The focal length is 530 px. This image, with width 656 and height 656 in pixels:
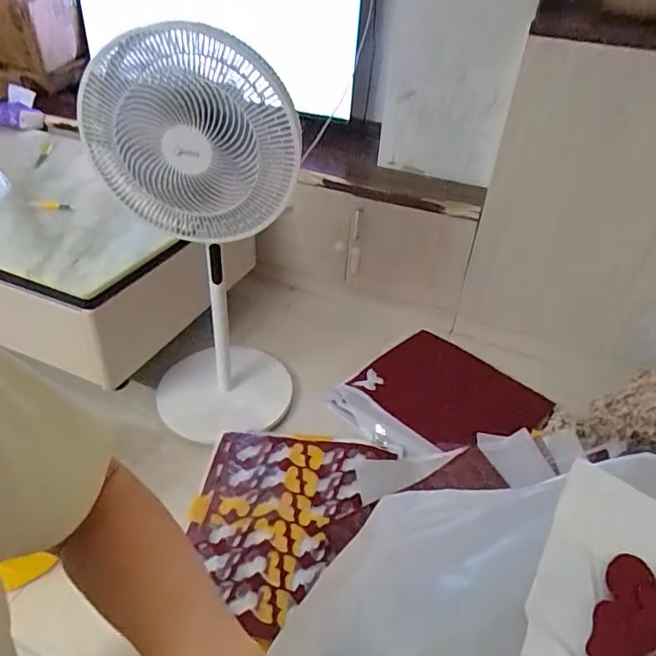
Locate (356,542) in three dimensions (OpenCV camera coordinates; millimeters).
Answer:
(25, 190, 472)

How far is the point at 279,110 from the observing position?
835 mm

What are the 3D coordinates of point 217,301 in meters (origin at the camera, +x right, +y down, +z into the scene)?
(-0.259, -0.062, 1.248)

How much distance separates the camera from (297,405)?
1.45 m

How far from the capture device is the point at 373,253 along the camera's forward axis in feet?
5.21

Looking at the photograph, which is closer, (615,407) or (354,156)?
(615,407)

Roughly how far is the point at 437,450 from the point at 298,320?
2.324ft

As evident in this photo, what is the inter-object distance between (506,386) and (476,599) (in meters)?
1.25

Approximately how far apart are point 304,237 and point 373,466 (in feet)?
2.50

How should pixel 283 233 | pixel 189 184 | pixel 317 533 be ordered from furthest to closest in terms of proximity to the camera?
pixel 283 233, pixel 317 533, pixel 189 184

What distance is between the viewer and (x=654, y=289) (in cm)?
142.9

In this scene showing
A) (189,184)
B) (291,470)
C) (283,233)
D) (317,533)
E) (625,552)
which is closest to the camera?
(625,552)

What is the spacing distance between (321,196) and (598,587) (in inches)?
53.47

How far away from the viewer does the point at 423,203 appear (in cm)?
142.8

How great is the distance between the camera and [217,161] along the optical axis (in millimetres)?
884

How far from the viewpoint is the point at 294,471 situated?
3.966 ft

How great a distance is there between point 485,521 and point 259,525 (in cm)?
77.5

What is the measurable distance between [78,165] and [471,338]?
126.2 centimetres

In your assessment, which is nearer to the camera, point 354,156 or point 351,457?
point 351,457

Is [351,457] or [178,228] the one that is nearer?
[178,228]

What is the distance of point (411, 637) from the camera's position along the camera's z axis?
317mm

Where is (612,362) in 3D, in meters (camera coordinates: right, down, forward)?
(0.779, 0.094, 1.459)

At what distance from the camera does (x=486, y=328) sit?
1.66 m
